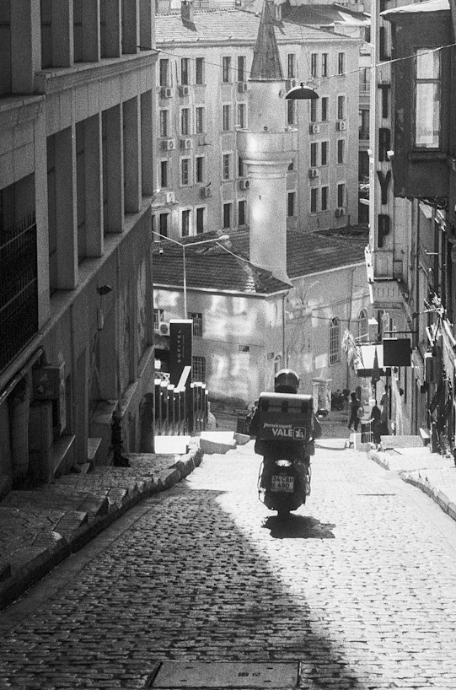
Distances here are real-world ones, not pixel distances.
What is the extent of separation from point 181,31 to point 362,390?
23.1 meters

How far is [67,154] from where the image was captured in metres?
20.0

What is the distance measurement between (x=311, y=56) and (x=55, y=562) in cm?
6575

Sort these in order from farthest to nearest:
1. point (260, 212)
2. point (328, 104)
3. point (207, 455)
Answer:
point (328, 104)
point (260, 212)
point (207, 455)

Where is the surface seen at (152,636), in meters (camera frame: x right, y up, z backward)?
(-0.48, -1.85, -10.04)

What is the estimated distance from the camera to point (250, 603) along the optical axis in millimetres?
11683

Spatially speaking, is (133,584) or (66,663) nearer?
(66,663)

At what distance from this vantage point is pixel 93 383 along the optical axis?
24.0 m

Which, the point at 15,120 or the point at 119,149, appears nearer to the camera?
the point at 15,120

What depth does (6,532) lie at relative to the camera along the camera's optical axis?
1305cm

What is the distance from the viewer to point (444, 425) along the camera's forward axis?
26356 mm

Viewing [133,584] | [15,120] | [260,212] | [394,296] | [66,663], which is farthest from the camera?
[260,212]

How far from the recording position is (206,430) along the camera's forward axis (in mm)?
45814

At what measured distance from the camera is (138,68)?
87.6 ft

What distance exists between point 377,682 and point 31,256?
9534mm

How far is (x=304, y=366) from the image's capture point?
58341 mm

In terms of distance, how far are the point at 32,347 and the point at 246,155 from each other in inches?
1787

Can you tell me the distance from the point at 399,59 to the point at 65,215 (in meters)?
6.91

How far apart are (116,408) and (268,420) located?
20.1 feet

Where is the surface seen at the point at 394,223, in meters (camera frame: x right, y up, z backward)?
(4.38, 3.19, -41.14)

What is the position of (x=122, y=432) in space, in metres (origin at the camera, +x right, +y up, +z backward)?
(-1.68, -1.39, -25.25)

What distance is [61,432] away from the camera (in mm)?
19229

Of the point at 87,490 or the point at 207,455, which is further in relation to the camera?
the point at 207,455
